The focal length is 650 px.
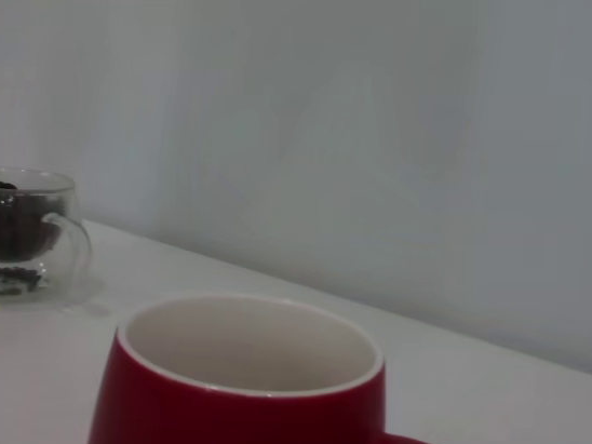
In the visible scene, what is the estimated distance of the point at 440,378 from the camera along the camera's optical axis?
431 mm

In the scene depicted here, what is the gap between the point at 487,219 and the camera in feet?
1.647

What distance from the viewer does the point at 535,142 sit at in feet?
1.563

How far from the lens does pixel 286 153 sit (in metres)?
0.555

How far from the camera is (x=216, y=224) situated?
0.600 meters

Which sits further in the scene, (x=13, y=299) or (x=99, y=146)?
(x=99, y=146)

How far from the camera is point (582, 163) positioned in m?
0.467

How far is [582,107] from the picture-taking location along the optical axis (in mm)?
460

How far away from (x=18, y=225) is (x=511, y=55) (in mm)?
358

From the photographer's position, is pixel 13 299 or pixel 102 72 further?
pixel 102 72

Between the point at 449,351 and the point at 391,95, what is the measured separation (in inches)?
7.82

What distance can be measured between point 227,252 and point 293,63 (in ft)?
0.594

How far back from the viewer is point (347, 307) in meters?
0.533

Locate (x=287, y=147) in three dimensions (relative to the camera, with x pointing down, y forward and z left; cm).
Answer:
(-6.3, 55.4, 0.7)

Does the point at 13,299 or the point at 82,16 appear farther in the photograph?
the point at 82,16

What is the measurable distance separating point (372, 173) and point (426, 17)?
4.91 inches

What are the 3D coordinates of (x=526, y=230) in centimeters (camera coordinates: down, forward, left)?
(0.6, 49.3, -17.2)

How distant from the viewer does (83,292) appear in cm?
48.6

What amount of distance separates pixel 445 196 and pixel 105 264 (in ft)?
0.935

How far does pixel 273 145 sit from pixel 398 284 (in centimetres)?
15.7

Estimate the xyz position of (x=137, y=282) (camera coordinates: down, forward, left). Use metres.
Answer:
(0.048, 0.520, 0.126)
